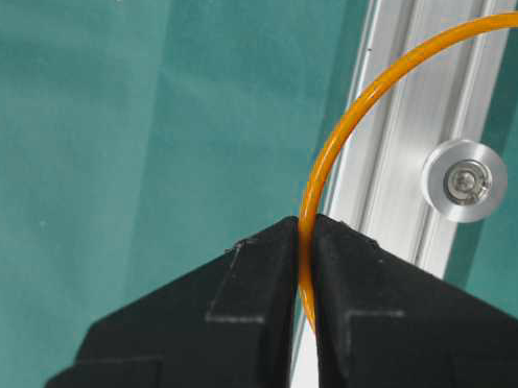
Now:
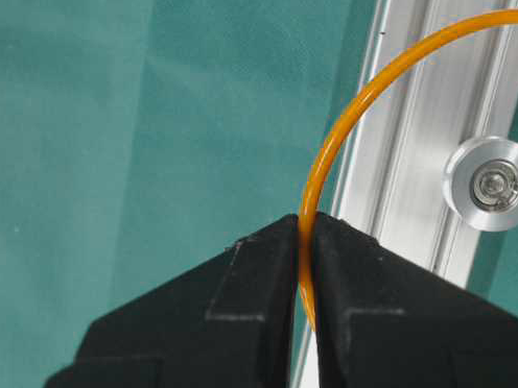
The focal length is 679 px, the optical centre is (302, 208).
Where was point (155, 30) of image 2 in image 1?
[168, 46]
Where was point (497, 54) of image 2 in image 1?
[470, 68]
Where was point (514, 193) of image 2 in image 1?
[482, 189]
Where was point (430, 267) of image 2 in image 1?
[413, 258]
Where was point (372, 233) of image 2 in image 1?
[361, 229]
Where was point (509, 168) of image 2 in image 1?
[477, 167]
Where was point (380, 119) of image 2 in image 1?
[369, 124]
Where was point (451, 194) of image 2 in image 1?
[428, 190]
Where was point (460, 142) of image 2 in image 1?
[437, 144]
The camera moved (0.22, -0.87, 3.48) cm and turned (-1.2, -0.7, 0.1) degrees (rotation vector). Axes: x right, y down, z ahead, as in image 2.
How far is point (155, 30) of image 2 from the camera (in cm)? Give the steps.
In image 1: (168, 46)
Lens distortion: small
With the camera's turn undone = (168, 46) rotated by (1.2, 0.7, -0.1) degrees = (176, 32)
Disparity in x = 176 - 155 = 21 px
Pixels from centre = 176 - 302 = -126 px
Depth = (focal length × move right - pixels from centre × move ahead) / disparity = (679 × 0.22 - (-126) × 3.48) / 21 = (149.38 - (-438.48)) / 21 = 587.86 / 21 = 28.0 cm
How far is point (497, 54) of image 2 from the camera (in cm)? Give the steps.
In image 1: (470, 68)
Lens distortion: small
With the camera's turn undone = (470, 68) rotated by (1.2, 0.7, -0.1) degrees = (479, 52)
Disparity in x = 479 - 497 = -18 px
Pixels from centre = 479 - 302 = 177 px
Depth = (focal length × move right - pixels from centre × move ahead) / disparity = (679 × 0.22 - 177 × 3.48) / (-18) = (149.38 - 615.96) / (-18) = -466.58 / (-18) = 25.9 cm
